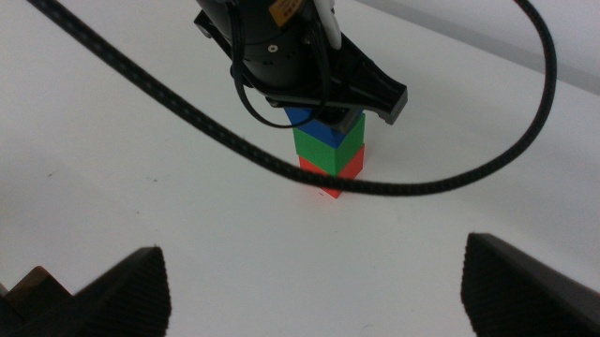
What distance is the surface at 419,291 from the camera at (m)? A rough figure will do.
0.40
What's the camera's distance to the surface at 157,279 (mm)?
113
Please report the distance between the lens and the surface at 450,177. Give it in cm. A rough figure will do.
45
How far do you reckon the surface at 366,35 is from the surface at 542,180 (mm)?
283
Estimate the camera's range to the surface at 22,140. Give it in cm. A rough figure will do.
52
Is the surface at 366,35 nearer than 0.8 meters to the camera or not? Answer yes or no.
yes
